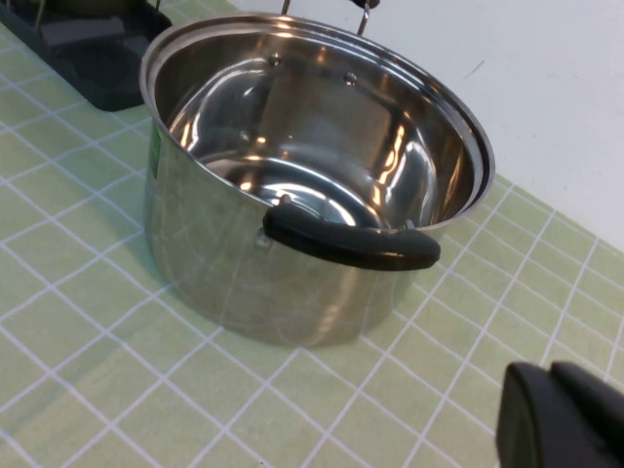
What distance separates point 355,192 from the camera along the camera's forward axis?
0.524 m

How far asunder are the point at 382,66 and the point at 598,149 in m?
0.246

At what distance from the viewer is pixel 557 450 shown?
0.277ft

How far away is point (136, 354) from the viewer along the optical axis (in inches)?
14.33

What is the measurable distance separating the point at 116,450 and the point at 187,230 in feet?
0.417

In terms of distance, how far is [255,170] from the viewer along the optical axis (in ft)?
1.691

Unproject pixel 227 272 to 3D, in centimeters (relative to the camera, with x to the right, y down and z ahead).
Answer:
(-4.9, 1.5, 35.0)

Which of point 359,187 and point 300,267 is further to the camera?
point 359,187

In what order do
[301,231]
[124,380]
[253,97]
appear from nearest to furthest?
[301,231] → [124,380] → [253,97]

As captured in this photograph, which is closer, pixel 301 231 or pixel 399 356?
pixel 301 231

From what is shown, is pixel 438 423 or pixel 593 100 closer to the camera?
pixel 438 423

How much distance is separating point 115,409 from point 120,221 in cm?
14.8

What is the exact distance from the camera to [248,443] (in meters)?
0.346

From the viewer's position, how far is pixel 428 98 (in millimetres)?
451

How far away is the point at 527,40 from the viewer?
565mm

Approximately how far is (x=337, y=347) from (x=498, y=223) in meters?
0.245

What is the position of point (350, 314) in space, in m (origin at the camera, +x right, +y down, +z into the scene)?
(0.026, 0.043, 0.377)

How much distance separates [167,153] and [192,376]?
13.7 centimetres

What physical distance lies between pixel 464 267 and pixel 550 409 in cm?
42.9

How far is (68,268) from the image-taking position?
0.392 m

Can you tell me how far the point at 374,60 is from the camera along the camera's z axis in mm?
472

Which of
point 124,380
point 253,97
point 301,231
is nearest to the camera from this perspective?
point 301,231

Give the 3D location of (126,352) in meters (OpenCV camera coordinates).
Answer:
(-0.112, 0.065, 0.363)
